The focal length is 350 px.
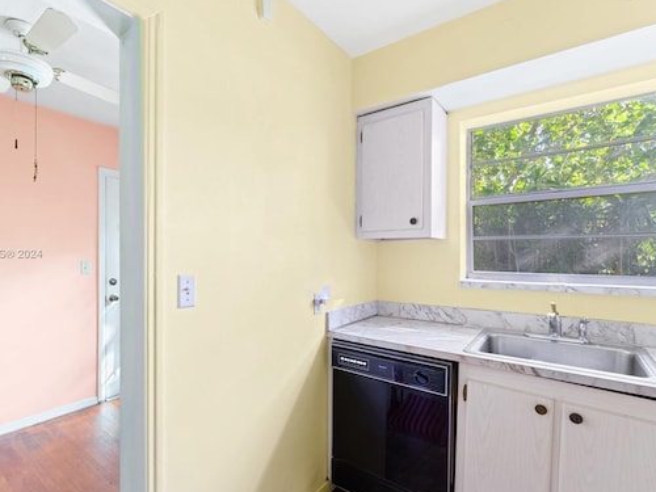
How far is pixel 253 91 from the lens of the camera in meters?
1.54

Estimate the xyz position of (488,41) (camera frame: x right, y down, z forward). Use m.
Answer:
(0.79, -1.03, 1.86)

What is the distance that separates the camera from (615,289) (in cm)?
187

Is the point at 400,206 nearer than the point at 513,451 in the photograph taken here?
No

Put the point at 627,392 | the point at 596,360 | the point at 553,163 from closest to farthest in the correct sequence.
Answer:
1. the point at 627,392
2. the point at 596,360
3. the point at 553,163

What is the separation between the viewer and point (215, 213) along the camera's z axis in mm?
1328

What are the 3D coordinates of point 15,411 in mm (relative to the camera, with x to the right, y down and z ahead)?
(-2437, 1286, 2417)

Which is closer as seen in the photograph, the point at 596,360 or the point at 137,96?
the point at 137,96

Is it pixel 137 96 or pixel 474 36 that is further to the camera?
pixel 474 36

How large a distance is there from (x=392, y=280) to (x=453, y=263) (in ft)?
1.37

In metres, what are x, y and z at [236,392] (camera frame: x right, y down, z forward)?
(-0.39, 0.62, 1.42)

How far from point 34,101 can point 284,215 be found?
2481mm

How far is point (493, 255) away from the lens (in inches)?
89.4

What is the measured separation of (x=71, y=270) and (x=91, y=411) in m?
1.24

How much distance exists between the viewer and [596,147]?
204 centimetres

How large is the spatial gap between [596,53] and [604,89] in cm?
31

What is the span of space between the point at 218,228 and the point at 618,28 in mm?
1883

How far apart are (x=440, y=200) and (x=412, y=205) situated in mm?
202

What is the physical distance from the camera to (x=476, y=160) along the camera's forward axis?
234 centimetres

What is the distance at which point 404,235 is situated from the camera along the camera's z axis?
211cm

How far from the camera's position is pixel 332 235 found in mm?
2080

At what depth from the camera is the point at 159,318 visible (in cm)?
109

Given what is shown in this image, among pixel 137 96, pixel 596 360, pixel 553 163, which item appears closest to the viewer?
pixel 137 96
